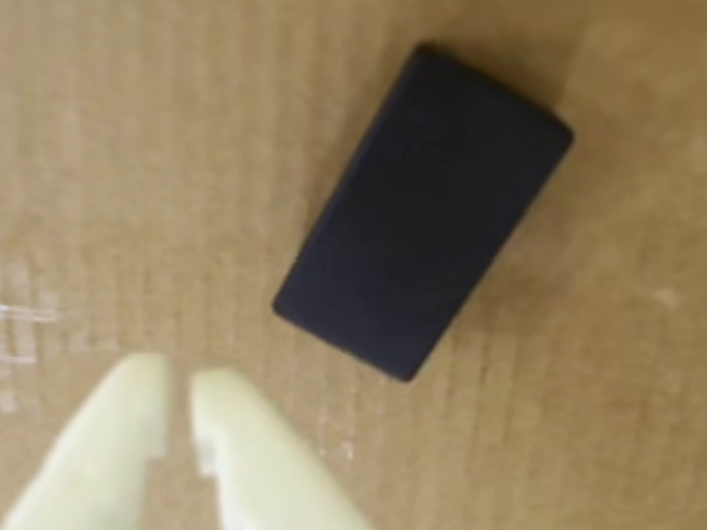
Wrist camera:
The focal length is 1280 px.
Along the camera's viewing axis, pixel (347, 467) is 19.2 cm out.
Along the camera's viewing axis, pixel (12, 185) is 18.2 cm out.
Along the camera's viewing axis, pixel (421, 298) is 16.7 cm out.
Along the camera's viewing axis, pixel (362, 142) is 16.5 cm out.
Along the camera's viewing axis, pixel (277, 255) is 18.2 cm out.
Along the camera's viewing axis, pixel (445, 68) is 15.9 cm out.
